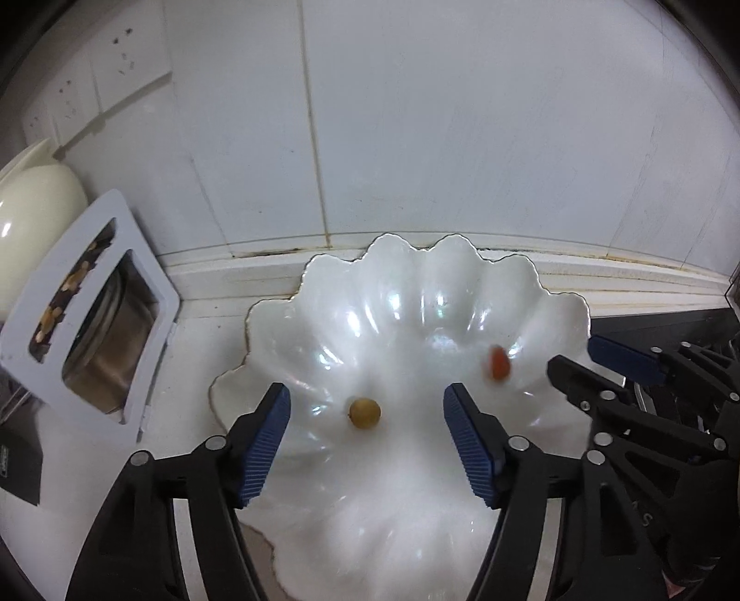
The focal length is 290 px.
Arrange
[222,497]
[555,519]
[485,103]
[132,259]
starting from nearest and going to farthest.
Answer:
[222,497] < [555,519] < [485,103] < [132,259]

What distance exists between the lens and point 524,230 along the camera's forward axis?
0.816 ft

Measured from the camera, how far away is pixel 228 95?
0.482 ft

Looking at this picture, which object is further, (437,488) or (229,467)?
(437,488)

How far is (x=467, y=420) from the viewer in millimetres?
90

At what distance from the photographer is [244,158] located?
19.2 centimetres

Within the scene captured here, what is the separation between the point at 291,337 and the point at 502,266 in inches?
7.29

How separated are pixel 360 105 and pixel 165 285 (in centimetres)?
26.0

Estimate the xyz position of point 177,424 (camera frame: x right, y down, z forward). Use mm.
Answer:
(-172, 101, 202)

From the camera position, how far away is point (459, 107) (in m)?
0.16

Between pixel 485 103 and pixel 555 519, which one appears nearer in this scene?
pixel 555 519

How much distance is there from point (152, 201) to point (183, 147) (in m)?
0.07

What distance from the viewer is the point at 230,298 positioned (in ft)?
0.97

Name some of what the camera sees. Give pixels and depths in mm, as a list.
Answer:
- yellow fruit [365,413]: 190 mm
- scalloped white bowl [323,296]: 216 mm

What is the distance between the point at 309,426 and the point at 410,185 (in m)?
0.20

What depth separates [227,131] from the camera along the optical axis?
0.559 feet

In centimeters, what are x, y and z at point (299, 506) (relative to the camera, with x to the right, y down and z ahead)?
(-4.2, 12.0, 14.4)

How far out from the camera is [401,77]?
147mm
